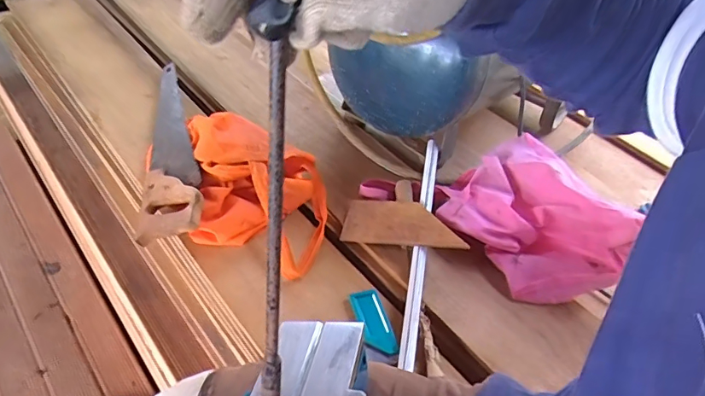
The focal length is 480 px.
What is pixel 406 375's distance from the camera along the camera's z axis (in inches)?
18.12

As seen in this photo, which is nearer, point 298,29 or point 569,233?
point 298,29

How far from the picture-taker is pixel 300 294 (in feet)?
2.231

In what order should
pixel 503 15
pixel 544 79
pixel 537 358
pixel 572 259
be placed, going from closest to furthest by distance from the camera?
pixel 503 15 < pixel 544 79 < pixel 537 358 < pixel 572 259

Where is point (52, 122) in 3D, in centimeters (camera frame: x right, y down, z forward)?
(-74.5, -18.8, 118.0)

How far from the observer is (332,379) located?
35.7 cm

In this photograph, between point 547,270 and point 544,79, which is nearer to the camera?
point 544,79

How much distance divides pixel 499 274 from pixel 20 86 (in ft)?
4.302

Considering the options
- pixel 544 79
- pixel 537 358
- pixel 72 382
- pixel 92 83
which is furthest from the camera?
pixel 92 83

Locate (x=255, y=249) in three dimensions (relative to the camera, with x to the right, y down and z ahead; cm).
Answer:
(-14.8, 7.9, 72.6)

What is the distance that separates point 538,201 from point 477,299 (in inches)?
7.64

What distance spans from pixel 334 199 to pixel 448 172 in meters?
0.228

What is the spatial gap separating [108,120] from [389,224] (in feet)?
1.957

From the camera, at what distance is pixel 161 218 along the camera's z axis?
693 millimetres

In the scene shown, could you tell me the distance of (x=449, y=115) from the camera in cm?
75.0

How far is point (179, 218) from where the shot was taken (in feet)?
2.251

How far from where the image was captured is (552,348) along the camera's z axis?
0.638 metres

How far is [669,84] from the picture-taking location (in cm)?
30.1

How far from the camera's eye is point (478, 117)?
104.6cm

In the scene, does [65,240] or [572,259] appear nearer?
[572,259]

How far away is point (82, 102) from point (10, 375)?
53.2 centimetres

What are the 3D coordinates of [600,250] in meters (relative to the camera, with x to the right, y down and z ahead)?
(0.355, 0.075, 0.680)

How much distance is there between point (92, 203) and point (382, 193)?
613mm
